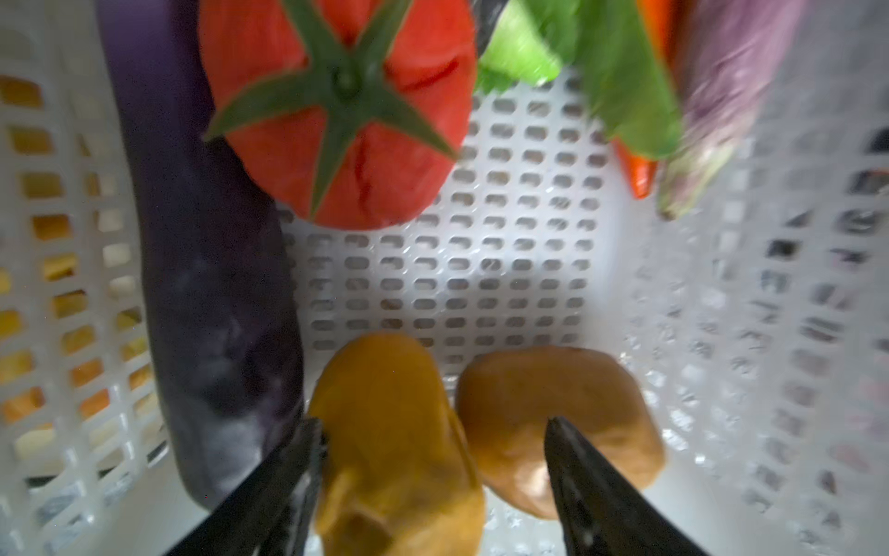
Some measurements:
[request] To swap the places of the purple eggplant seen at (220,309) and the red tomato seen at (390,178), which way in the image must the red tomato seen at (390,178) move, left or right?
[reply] left
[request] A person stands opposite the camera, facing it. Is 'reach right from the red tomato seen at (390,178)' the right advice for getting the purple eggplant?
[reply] yes
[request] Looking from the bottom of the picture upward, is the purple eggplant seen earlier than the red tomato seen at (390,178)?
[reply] yes
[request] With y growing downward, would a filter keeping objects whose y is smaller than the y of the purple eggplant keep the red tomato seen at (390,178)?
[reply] yes
